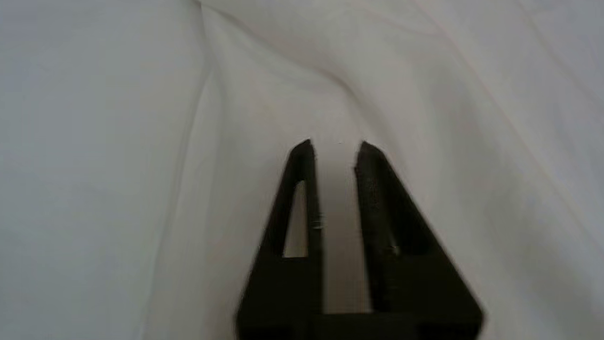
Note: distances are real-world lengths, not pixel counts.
- dist pixel (38, 287) to pixel (178, 246): 68 mm
- pixel (39, 262) camera range: 169 mm
- pixel (39, 262) to pixel (109, 270) straight line: 33 mm
- camera-to-pixel (178, 246) distance: 165 mm
- greater camera distance (pixel (190, 302), pixel (257, 109)): pixel (257, 109)
